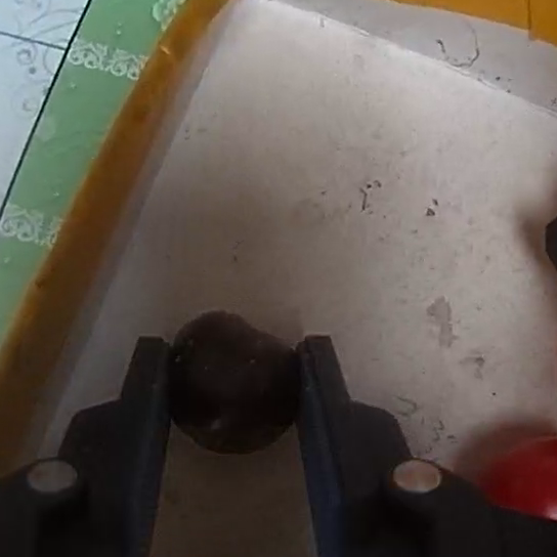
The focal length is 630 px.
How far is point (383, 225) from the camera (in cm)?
14.7
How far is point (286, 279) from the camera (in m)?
0.14
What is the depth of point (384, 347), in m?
0.14
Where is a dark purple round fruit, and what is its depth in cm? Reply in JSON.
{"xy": [234, 378], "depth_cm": 11.1}
